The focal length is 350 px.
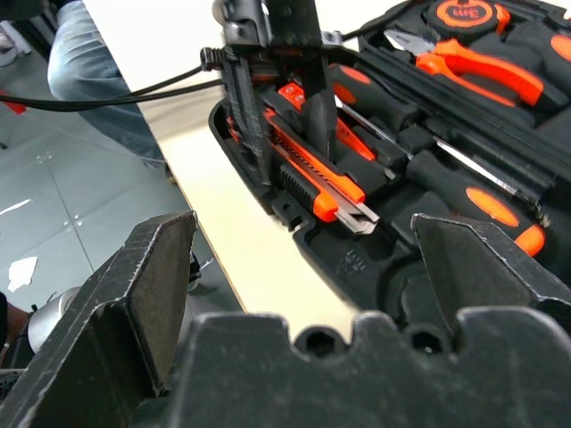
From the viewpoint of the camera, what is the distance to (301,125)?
253 mm

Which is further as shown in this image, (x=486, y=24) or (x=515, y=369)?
(x=486, y=24)

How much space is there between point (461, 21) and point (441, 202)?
18.7 cm

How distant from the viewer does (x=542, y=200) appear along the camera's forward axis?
0.20 metres

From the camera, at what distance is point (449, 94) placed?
243mm

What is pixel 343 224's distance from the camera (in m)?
0.19

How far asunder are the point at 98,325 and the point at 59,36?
0.99 meters

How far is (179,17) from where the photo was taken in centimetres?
44.0

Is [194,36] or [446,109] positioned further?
[194,36]

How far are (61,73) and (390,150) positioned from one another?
77.3 centimetres

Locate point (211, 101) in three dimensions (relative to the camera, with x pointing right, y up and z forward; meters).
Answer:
(-0.065, 0.102, 0.326)

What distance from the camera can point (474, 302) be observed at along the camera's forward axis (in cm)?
7.4

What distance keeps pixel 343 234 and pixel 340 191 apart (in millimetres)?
25

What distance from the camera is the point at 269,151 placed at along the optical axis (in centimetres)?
21.9

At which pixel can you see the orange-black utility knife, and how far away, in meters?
(311,184), 0.206 meters

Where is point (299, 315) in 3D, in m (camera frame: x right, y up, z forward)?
(0.009, -0.058, 0.197)

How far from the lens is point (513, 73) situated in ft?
0.81
